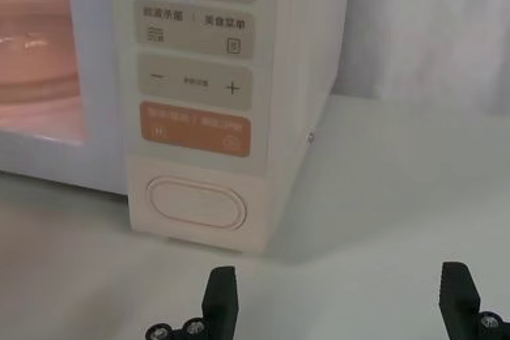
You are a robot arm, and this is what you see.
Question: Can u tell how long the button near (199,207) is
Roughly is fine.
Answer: around 6 cm

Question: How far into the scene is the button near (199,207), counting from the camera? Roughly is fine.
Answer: I'd say 28 cm.

